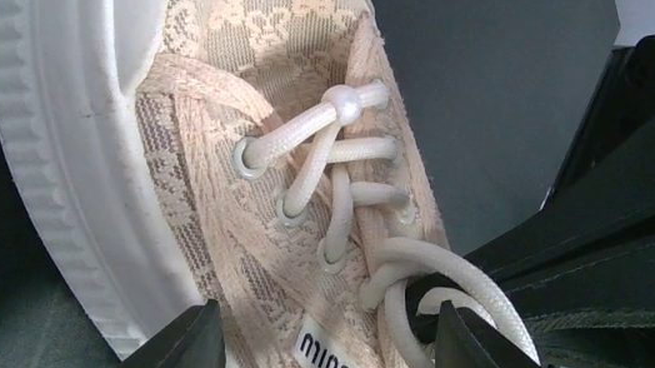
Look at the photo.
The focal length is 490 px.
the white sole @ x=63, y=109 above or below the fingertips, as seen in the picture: above
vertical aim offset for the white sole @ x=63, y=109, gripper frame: up 1.6 inches
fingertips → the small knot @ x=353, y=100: 2.0 inches
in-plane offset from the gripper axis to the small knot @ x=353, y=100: right 0.2 inches, up 1.4 inches
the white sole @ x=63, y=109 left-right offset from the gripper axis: left 2.0 inches
